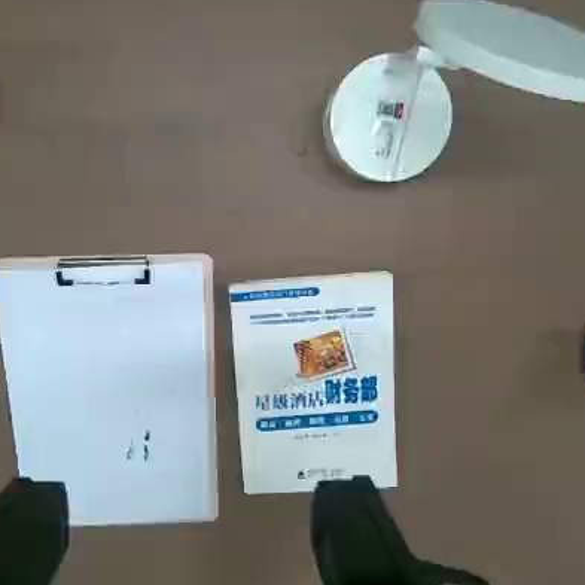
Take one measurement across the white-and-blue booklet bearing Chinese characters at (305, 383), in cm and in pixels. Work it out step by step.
True span ~ 17.1 cm
Endpoints: (236, 388), (395, 378)
Span in pixels = sqrt((395 - 236)**2 + (388 - 378)**2) = 159 px
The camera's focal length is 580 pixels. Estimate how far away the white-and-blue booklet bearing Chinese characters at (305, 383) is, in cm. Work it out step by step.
Depth = focal length * true span / span in pixels = 580 * 17.1 / 159 = 62.4 cm
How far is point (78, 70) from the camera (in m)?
0.56
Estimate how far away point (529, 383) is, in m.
0.64
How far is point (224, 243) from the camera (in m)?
0.60
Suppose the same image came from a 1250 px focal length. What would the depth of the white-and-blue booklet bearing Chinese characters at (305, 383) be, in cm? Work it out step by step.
Depth = focal length * true span / span in pixels = 1250 * 17.1 / 159 = 134.4 cm
